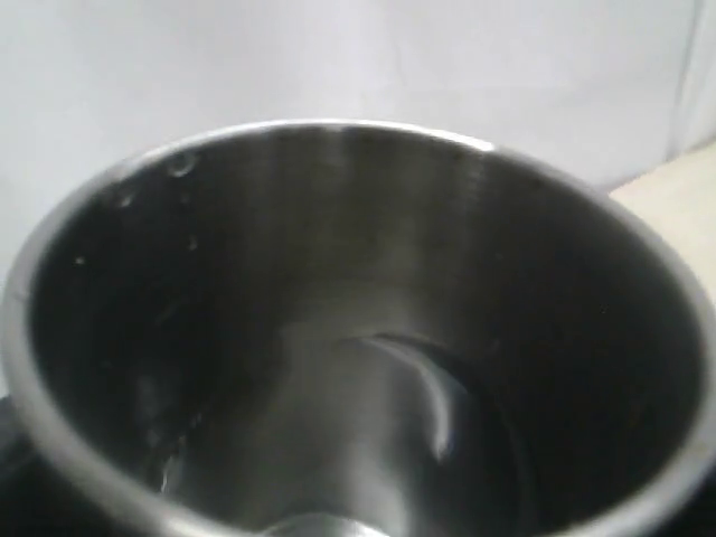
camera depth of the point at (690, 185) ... 60.8 centimeters
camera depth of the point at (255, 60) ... 34.1 centimeters
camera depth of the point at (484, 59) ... 45.4 centimeters
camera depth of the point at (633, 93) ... 58.3 centimeters
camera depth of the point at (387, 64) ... 40.1 centimeters
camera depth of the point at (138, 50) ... 30.0 centimeters
